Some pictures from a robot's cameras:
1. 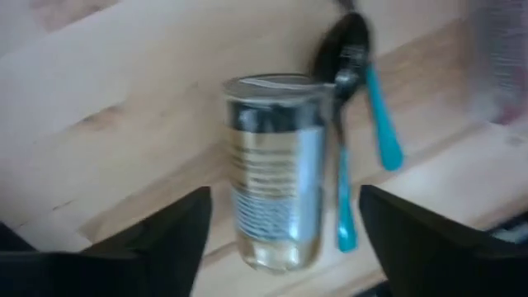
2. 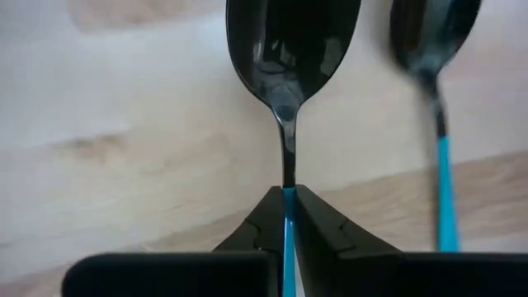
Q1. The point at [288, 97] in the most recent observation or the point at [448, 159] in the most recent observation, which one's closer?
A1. the point at [288, 97] in the most recent observation

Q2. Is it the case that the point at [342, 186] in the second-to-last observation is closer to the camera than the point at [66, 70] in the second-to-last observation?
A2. no

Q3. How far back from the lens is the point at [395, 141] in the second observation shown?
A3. 5.3 inches

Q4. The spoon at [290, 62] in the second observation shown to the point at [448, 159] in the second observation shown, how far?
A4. 4.0 inches

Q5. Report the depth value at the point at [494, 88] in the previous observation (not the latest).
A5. 7.3 inches

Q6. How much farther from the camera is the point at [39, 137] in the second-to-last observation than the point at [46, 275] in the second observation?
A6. 0.9 inches

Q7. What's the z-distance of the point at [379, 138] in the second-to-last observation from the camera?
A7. 8.3 inches

